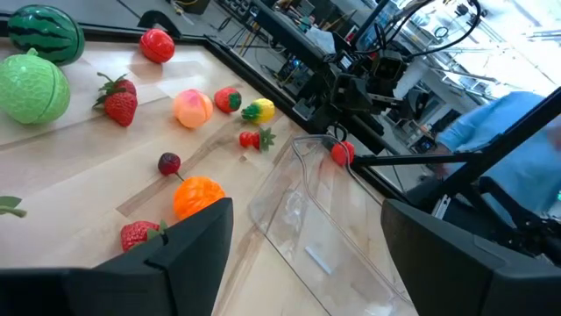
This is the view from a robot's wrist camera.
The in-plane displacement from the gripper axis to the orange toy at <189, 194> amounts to 9.1cm left and 5.5cm down.
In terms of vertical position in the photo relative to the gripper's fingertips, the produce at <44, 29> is further up.
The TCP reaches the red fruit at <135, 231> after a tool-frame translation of 11.6cm left, 6.1cm down and 7.6cm forward.
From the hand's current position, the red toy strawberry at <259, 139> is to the left.
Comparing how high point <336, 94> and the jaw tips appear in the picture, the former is higher.
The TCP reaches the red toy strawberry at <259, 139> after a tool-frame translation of 4.4cm left, 5.2cm down and 29.1cm forward.
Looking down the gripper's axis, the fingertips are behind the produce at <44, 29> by 20.6cm.
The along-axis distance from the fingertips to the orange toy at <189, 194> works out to 12.4cm.
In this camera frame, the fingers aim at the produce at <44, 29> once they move up.
